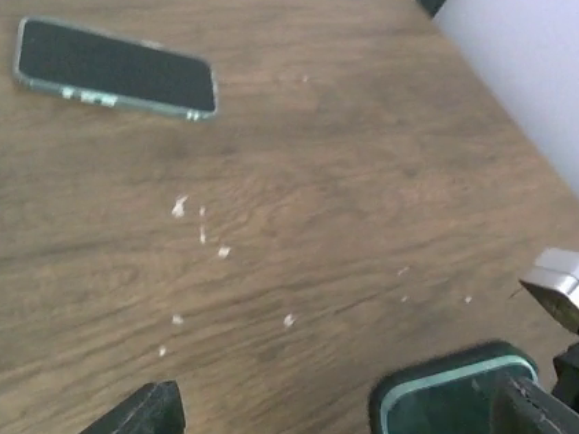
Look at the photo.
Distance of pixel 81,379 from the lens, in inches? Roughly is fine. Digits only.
12
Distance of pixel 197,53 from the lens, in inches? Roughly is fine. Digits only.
20
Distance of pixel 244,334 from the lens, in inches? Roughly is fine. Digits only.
14
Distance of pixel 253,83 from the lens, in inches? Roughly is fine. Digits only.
20
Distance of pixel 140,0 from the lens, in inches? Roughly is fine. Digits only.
20
